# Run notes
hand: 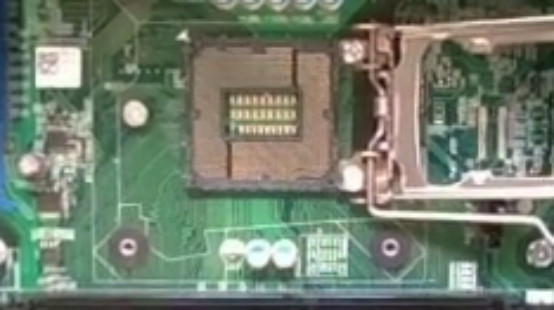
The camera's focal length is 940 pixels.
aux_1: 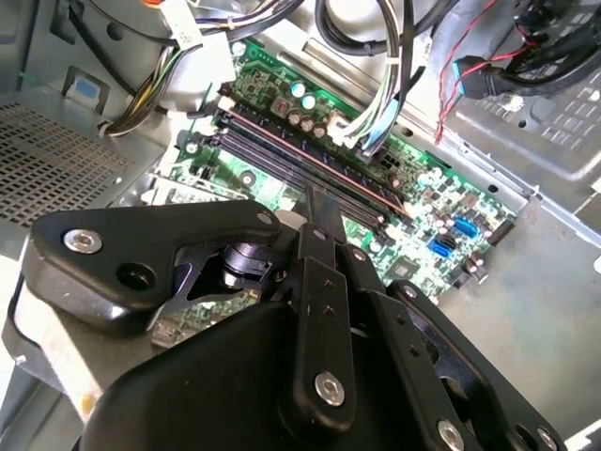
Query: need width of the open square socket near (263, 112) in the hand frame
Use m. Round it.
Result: 0.04 m.
